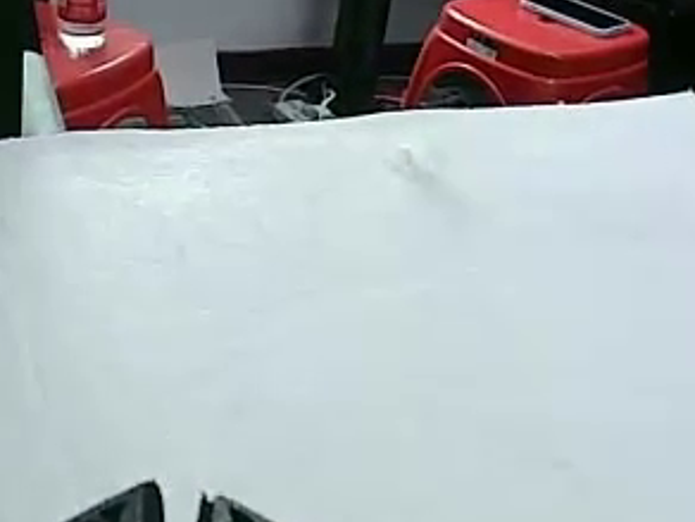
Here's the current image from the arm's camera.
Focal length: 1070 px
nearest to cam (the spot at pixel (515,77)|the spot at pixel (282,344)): the spot at pixel (282,344)
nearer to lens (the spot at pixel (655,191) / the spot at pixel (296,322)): the spot at pixel (296,322)
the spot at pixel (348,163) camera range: 469 millimeters
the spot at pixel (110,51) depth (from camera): 1294 millimeters
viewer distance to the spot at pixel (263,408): 324 millimeters
